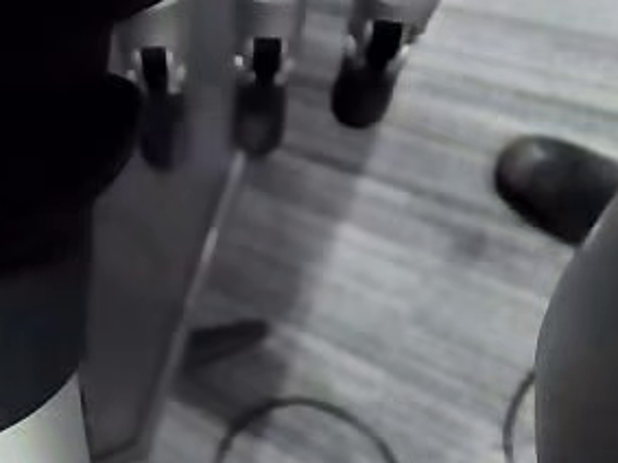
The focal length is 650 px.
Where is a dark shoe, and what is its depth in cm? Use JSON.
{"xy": [555, 184], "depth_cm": 52.0}
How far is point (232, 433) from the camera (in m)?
0.666
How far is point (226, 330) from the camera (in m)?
0.600
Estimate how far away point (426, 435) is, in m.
0.579
